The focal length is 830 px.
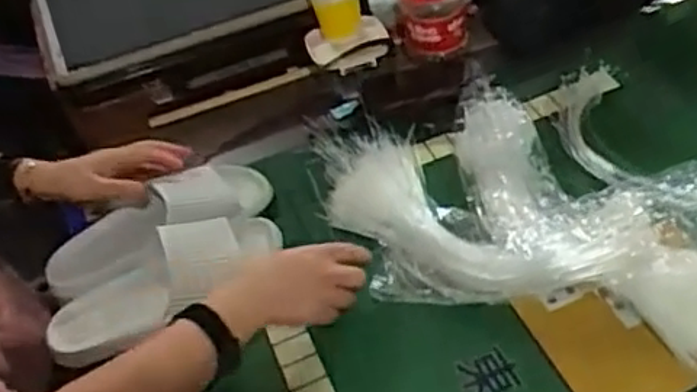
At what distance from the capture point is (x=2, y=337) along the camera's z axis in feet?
2.920

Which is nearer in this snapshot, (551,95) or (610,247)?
(610,247)

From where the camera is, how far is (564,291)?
838mm

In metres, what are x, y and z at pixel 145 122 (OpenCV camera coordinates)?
(-0.276, -0.101, 1.169)

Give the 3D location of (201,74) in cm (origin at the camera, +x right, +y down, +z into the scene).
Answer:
(-18.8, -15.6, 109.0)

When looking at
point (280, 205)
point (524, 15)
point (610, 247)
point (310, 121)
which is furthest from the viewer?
point (524, 15)

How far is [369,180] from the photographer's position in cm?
96.6

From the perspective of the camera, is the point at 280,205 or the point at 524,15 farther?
the point at 524,15

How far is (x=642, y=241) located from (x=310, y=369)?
348 millimetres

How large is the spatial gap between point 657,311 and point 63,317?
0.611 metres

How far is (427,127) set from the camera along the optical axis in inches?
40.89

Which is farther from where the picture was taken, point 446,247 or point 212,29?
point 212,29

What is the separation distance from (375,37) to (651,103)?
36.9 cm

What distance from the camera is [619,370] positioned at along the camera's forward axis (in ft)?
2.534

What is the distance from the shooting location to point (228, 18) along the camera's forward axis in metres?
1.129

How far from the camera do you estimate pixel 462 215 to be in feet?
2.897

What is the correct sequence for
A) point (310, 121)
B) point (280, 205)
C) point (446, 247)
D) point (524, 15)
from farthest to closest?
point (524, 15) → point (310, 121) → point (280, 205) → point (446, 247)

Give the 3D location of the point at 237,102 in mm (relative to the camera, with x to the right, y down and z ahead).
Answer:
(-152, -129, 1165)

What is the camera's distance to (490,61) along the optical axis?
3.615 feet

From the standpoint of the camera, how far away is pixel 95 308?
2.958 feet

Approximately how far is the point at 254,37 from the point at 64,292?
416mm

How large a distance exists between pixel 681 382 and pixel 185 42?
0.711 metres

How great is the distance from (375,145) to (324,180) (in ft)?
0.263
